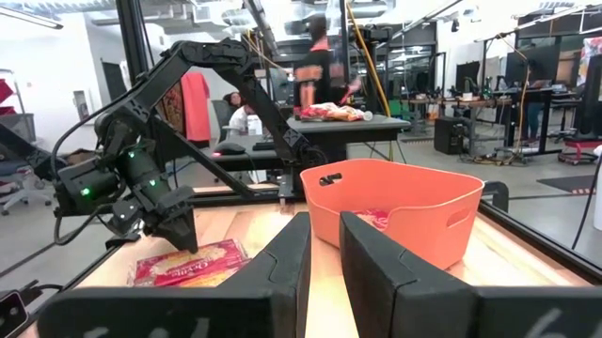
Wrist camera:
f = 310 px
Query: the depth at the spot at pixel x=271, y=151, in metres? Answer in JSON.
Result: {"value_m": 1.069}
Query: the depth at the spot at pixel x=562, y=172, in metres? Answer in JSON.
Result: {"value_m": 3.355}
Query: the depth at the spot at pixel x=459, y=136, in metres? Answer in JSON.
Result: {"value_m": 4.379}
Query: the depth at the spot at pixel x=572, y=104, in metres? Answer in JSON.
Result: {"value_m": 3.861}
Query: the depth at the spot at pixel x=334, y=267, in metres? Answer in JSON.
Result: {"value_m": 0.472}
Query: the depth at the spot at pixel x=321, y=176, in metres? Answer in JSON.
Result: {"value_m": 0.616}
Query: If I drew a straight line from the spot at pixel x=459, y=136 to the spot at pixel x=562, y=172, how long would it be, in metres? Answer in JSON.
Result: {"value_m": 1.295}
Query: From where this photo was taken, how far away is the spot at pixel x=414, y=229, in metres? Answer in JSON.
Result: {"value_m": 0.417}
